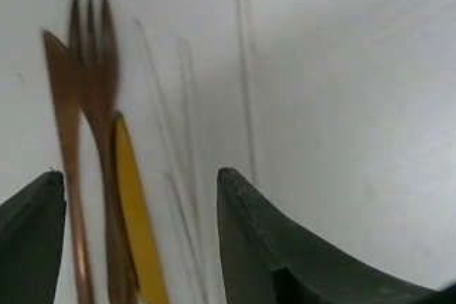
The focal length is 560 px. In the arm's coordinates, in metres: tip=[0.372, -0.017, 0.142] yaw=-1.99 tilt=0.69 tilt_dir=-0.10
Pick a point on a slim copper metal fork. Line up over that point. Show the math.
Slim copper metal fork: pixel (98, 48)
Spot straight below the gripper: (213, 96)
Error right in the image ≈ -0.054 m
Error up in the image ≈ 0.021 m
Image right, in the arm's axes = (cos(yaw), sin(yaw)) = (cos(-1.99), sin(-1.99)) = (-0.407, -0.913)
Image up, in the arm's axes = (-sin(yaw), cos(yaw)) = (0.913, -0.407)
Move = error right × image right + error up × image up = -0.054 × (-0.407, -0.913) + 0.021 × (0.913, -0.407) = (0.041, 0.041) m
Target = tip + move = (0.372, -0.017) + (0.041, 0.041) = (0.413, 0.024) m
Distance to move = √(0.041² + 0.041²) = 0.058 m
Already lined up (within 0.02 m)? 0.058 ≥ 0.02, so no
